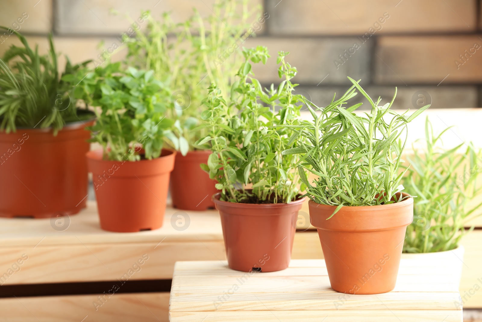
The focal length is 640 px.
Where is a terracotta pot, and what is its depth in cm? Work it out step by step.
Pixel: (363, 243)
Edge pixels: (335, 290), (404, 193)
Apparent span = √((404 − 335)² + (290 − 193)²) = 119 px
Actual span ≈ 12.3 cm
Distance = focal length × actual span ÷ apparent span = 640 × 12.3 ÷ 119 = 66.2 cm
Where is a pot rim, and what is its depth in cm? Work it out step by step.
Pixel: (366, 207)
Edge pixels: (309, 204), (412, 202)
Apparent span = √((412 − 309)² + (204 − 202)²) = 103 px
Actual span ≈ 10.5 cm
Distance = focal length × actual span ÷ apparent span = 640 × 10.5 ÷ 103 = 65.2 cm
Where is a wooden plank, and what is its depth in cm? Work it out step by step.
Pixel: (300, 288)
Edge pixels: (172, 288), (456, 291)
Apparent span = √((456 − 172)² + (291 − 288)²) = 284 px
Actual span ≈ 30.9 cm
Distance = focal length × actual span ÷ apparent span = 640 × 30.9 ÷ 284 = 69.6 cm
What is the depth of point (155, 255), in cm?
91.0
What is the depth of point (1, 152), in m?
0.966
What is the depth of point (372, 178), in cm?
67.2
